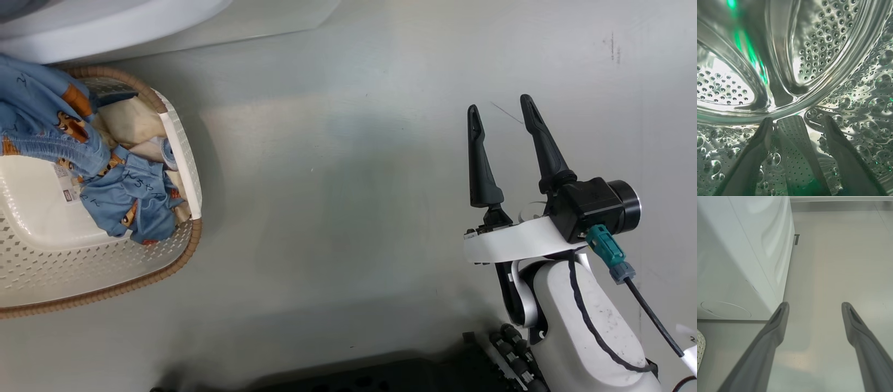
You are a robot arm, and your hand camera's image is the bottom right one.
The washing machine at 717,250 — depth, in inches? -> 7.3in.
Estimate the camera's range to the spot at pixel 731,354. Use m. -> It's 0.353m away.
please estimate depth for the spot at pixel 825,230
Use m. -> Somewhere near 0.653m.
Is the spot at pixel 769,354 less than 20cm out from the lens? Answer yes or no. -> yes
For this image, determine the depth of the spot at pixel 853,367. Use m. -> The spot at pixel 853,367 sits about 0.288m away.
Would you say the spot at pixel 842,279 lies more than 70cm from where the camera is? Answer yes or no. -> no
